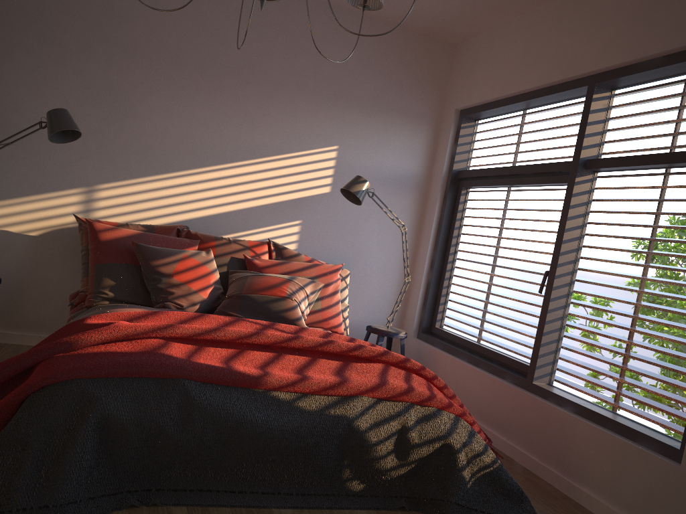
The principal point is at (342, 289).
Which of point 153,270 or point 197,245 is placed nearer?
point 153,270

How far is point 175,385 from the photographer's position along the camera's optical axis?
7.79 ft

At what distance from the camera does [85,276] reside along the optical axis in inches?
152

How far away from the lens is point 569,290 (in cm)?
363

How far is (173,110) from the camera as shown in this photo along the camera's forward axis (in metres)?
4.33

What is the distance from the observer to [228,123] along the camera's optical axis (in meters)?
4.47

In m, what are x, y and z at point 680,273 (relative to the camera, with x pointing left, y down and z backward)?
(-1.67, -0.08, -2.93)

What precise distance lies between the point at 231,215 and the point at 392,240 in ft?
4.55

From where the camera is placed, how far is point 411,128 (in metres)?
4.99

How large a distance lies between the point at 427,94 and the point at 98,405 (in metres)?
3.84

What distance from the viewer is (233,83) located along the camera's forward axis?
4.45 meters

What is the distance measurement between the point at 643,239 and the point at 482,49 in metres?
2.22

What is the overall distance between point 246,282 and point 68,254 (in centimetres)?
140

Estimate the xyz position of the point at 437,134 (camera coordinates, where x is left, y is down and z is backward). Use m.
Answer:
(-0.81, -1.33, -5.08)

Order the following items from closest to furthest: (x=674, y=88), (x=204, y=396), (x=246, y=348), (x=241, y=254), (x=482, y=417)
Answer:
1. (x=204, y=396)
2. (x=246, y=348)
3. (x=674, y=88)
4. (x=482, y=417)
5. (x=241, y=254)

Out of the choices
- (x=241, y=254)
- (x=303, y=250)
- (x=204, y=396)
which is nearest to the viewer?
(x=204, y=396)

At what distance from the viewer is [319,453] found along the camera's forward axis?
2519mm

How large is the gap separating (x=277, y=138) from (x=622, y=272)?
106 inches

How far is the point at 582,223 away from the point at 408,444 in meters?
1.84

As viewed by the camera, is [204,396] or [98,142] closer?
[204,396]

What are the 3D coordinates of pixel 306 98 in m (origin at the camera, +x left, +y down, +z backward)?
(0.29, -1.50, -4.65)

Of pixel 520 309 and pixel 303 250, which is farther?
pixel 303 250

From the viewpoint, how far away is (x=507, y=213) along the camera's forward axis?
4319 millimetres
